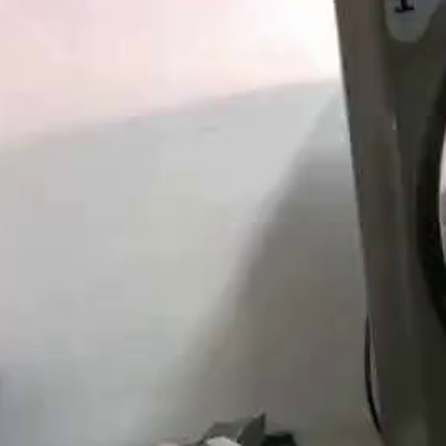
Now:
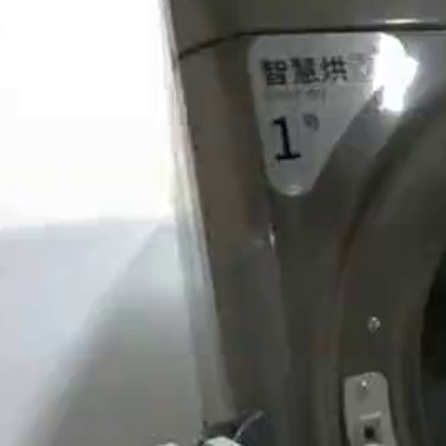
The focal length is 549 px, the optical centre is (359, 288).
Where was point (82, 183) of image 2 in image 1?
[279, 51]
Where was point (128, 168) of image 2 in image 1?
[316, 35]
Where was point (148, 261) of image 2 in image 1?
[331, 120]
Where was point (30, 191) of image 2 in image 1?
[241, 60]
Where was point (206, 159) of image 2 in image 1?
[342, 16]
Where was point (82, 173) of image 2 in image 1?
[279, 41]
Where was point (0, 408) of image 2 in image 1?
[224, 236]
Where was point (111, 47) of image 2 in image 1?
out of view
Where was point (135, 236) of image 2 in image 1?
[321, 98]
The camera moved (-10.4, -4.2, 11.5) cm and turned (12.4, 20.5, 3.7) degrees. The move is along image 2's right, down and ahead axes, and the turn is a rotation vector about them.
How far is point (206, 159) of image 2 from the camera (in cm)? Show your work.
Match in image 1: (342, 16)
Lens distortion: small
With the camera's turn undone = (342, 16) rotated by (-12.4, -20.5, -3.7) degrees = (129, 145)
Parallax in x = 129 − 206 = -77 px
Pixels from centre = 129 − 359 = -230 px
Depth = (focal length × move right − pixels from centre × move ahead) ÷ parallax = (549 × (-10.4) − (-230) × 11.5) ÷ (-77) = (-5709.6 − (-2645)) ÷ (-77) = -3064.6 ÷ (-77) = 39.8 cm
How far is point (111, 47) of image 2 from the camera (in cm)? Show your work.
Match in image 1: out of view, so can't triangulate
Depth by eye ≈ 112.7 cm
